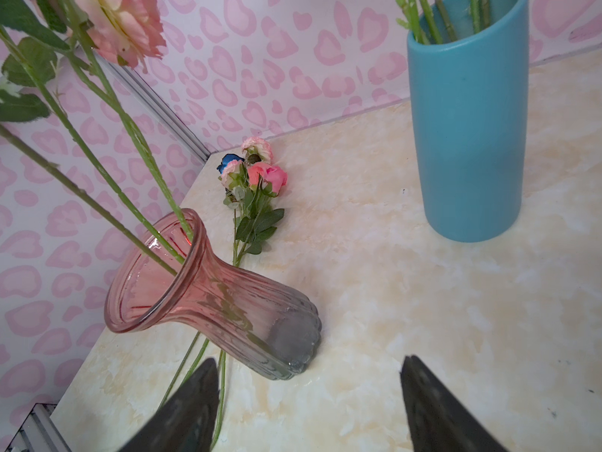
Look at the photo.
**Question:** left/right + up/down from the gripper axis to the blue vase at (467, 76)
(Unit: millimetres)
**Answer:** 107 mm right, 96 mm up.

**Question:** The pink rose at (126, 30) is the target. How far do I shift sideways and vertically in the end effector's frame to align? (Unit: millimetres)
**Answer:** 112 mm left, 119 mm up.

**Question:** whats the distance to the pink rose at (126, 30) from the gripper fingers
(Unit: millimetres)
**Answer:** Approximately 210 mm.

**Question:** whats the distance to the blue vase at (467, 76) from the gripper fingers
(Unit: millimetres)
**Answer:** Approximately 191 mm.

